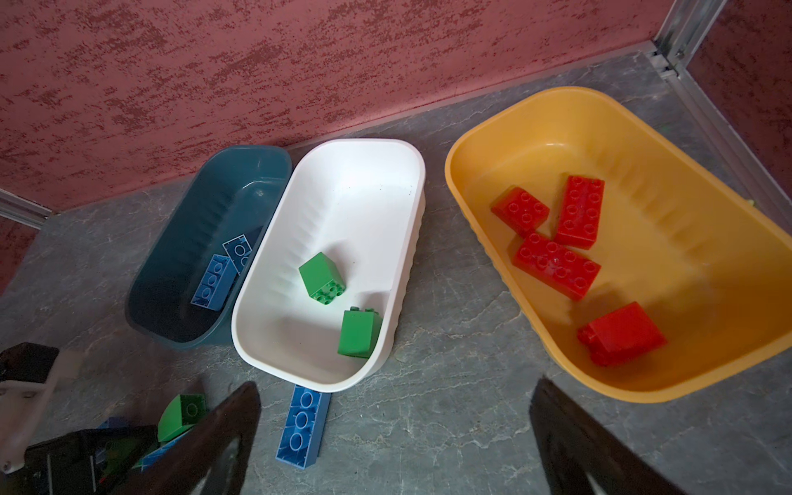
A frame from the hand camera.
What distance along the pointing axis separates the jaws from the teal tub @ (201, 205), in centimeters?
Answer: 31.7 cm.
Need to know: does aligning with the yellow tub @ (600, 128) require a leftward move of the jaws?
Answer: No.
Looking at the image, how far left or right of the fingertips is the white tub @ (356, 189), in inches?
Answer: 1.7 in to the left.
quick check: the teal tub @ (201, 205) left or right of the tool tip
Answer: Left.
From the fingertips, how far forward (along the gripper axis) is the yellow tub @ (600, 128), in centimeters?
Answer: 22.4 cm.
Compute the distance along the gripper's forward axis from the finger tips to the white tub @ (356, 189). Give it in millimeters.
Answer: 306 mm.
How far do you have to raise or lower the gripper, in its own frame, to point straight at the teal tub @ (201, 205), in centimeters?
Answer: 5.0 cm down.
